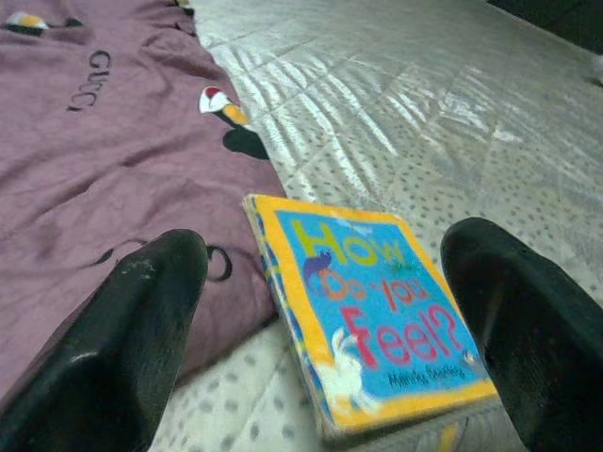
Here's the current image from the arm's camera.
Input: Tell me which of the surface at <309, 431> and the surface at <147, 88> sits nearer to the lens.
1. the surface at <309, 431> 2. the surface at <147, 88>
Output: 1. the surface at <309, 431>
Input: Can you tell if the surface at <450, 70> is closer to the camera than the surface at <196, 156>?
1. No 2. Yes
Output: 1. No
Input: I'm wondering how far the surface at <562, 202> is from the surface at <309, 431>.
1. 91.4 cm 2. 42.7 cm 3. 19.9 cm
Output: 2. 42.7 cm
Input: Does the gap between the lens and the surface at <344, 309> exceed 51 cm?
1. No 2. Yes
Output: 1. No
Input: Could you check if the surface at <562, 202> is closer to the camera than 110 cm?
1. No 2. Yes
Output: 2. Yes
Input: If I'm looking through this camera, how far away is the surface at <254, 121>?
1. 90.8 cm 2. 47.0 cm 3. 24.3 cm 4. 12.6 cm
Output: 2. 47.0 cm
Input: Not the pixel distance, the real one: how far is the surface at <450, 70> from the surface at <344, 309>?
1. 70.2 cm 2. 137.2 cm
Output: 1. 70.2 cm
